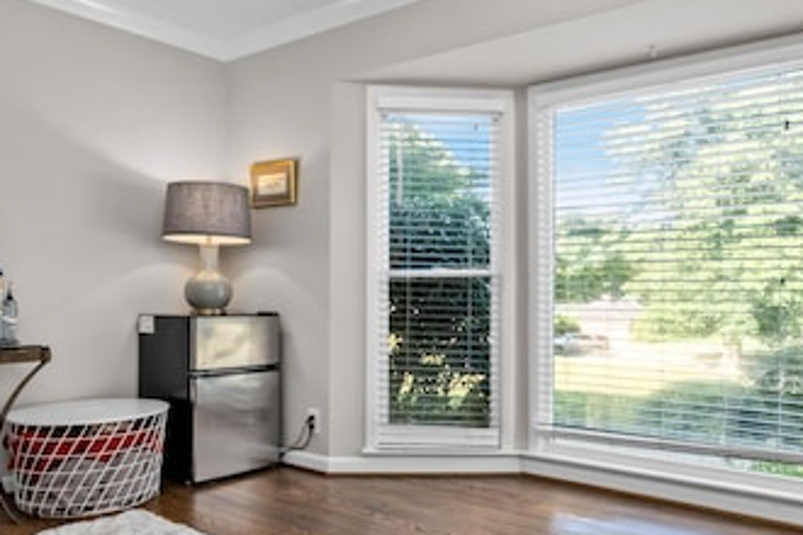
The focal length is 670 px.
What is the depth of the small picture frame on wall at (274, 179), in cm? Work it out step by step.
Edges: (274, 159), (274, 207)
True span ≈ 27.6 cm
Span in the image = 207 − 159 = 48 px
Distance from the camera = focal length × true span / span in the image = 670 × 27.6 / 48 = 385.2 cm
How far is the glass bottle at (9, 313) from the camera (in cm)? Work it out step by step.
Edges: (9, 283), (9, 344)
True span ≈ 27.3 cm
Span in the image = 344 − 283 = 61 px
Distance from the camera = focal length × true span / span in the image = 670 × 27.3 / 61 = 299.9 cm
